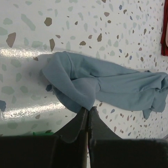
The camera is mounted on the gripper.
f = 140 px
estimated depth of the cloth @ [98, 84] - 34.2cm
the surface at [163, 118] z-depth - 66.4cm
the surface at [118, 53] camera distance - 41.4cm
